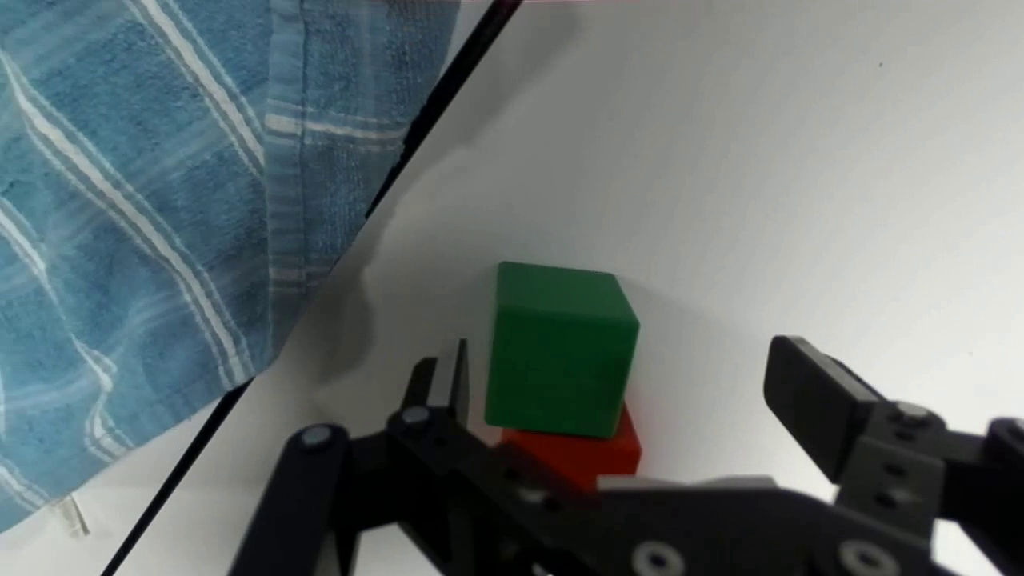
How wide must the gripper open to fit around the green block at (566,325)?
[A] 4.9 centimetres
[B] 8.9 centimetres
[A] 4.9 centimetres
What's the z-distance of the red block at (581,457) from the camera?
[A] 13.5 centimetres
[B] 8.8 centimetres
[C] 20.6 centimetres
[C] 20.6 centimetres
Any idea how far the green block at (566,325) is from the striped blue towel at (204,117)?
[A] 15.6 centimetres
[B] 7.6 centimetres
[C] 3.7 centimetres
[A] 15.6 centimetres
